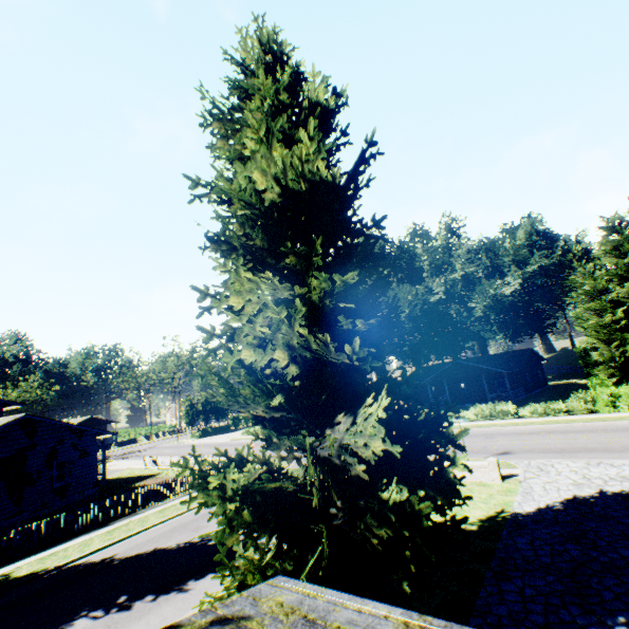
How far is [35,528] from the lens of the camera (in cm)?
1621

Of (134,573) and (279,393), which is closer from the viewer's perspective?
(279,393)

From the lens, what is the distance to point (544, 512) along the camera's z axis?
1190cm

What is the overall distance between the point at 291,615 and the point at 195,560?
12.2 metres

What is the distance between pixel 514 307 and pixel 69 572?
181 feet

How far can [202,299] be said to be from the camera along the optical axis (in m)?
8.77

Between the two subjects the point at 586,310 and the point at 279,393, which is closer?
the point at 279,393

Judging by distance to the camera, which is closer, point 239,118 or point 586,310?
point 239,118

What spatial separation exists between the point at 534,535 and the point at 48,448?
1034 inches

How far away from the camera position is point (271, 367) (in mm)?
8899

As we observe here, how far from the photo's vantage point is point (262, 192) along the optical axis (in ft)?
27.6

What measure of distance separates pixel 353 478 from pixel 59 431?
24070mm

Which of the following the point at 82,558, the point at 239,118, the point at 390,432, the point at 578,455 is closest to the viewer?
the point at 390,432

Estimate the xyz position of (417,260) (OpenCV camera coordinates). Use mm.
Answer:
(11431, -6018, 37727)

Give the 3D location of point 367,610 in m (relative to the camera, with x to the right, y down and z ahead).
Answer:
(0.49, 2.73, 3.13)

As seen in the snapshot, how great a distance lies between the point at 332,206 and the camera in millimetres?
8801

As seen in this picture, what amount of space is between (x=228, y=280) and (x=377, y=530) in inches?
238

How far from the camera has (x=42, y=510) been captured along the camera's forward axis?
2060cm

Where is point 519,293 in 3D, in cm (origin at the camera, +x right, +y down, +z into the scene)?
(3128, -323, 5164)

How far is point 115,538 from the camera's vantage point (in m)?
15.9

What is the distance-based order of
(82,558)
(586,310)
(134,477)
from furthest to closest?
1. (586,310)
2. (134,477)
3. (82,558)

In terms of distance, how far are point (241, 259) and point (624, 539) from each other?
13.0 m

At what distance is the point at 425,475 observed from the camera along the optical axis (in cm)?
715
